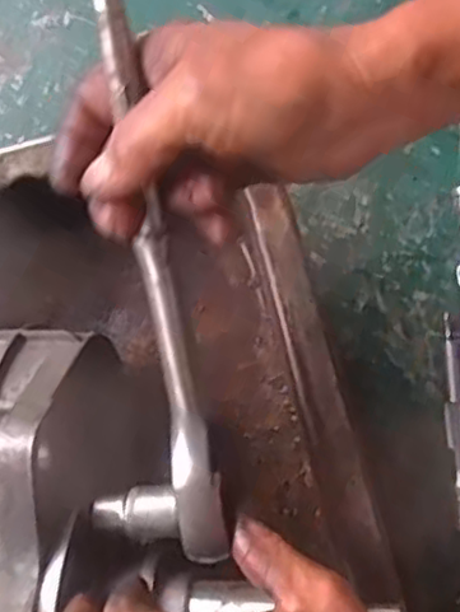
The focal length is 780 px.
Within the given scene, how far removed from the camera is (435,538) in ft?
1.61

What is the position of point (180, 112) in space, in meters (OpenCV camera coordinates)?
(-0.017, -0.065, 0.258)

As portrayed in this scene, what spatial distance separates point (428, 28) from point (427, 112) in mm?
31

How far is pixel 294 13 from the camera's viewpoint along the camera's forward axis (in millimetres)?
499

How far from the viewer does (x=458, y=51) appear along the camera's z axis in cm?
26.5

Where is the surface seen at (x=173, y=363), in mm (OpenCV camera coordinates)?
(-23, 23, 335)

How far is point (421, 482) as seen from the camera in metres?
0.50

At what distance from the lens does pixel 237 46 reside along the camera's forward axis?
263 mm

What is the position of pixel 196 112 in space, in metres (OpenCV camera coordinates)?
(-0.011, -0.065, 0.257)

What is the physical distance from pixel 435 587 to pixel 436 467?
0.07 m

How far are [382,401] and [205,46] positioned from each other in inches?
11.63

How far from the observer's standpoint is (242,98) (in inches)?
9.98

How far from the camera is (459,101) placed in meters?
0.28

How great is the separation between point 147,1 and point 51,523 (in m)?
0.34

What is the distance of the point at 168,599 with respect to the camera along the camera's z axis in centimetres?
36.4

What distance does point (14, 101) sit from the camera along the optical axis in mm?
516
